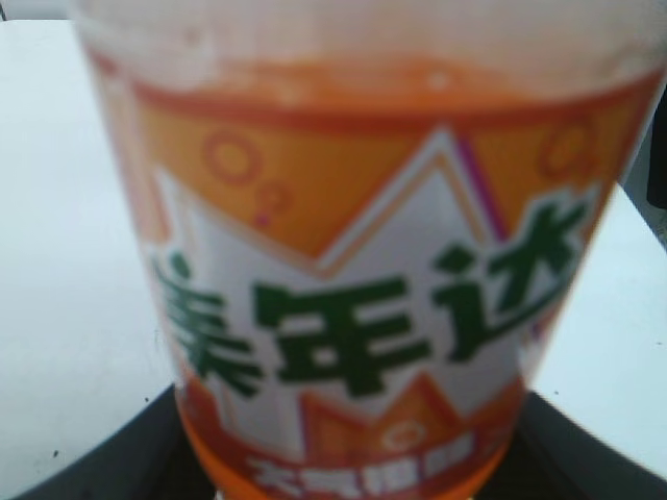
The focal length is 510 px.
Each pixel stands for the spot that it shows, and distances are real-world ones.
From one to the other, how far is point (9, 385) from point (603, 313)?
9.25 inches

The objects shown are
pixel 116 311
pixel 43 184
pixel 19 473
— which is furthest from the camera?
pixel 43 184

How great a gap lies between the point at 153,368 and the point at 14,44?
37.7 cm

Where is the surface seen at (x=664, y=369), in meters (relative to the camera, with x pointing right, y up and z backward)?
(0.127, -0.052, -0.198)

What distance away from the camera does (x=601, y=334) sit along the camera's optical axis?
210mm

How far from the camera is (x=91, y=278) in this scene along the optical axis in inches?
9.01

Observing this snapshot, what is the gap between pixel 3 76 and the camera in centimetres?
38.5

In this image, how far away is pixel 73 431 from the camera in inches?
6.86

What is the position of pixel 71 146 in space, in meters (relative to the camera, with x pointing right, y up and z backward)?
(-0.158, 0.052, -0.313)

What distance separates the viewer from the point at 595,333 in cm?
21.1

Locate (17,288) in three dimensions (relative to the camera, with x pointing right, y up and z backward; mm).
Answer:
(-137, -24, -224)

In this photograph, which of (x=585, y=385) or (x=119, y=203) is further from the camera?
(x=119, y=203)

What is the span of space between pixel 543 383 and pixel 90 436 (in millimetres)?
161

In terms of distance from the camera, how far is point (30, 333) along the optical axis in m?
0.21

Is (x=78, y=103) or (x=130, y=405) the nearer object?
(x=130, y=405)

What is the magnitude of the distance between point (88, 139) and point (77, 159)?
24 mm

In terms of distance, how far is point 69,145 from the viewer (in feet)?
1.03

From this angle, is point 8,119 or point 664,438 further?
point 8,119

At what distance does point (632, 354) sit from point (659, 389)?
0.052 feet

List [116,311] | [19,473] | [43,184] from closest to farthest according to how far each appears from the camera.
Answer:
[19,473] → [116,311] → [43,184]

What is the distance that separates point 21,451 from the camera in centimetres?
16.9

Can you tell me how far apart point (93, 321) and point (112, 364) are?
0.99 inches

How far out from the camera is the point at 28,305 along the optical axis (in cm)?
21.6
